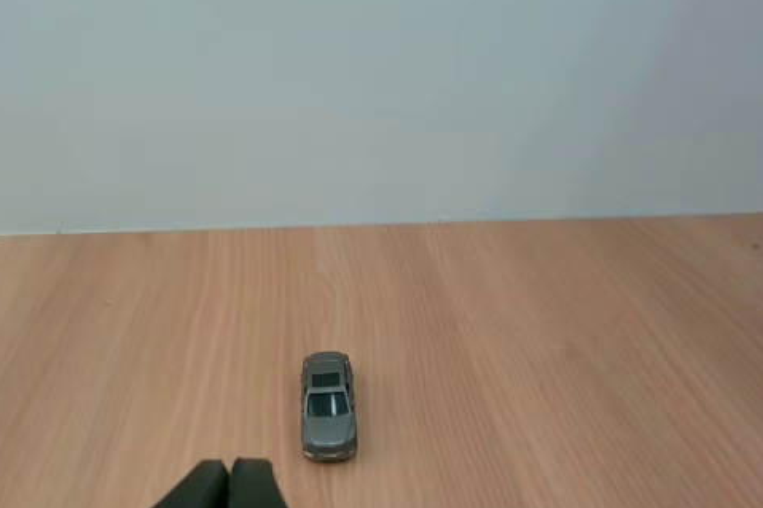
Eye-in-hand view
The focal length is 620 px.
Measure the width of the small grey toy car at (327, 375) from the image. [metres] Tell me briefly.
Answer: The real-world width of the small grey toy car at (327, 375) is close to 0.025 metres.
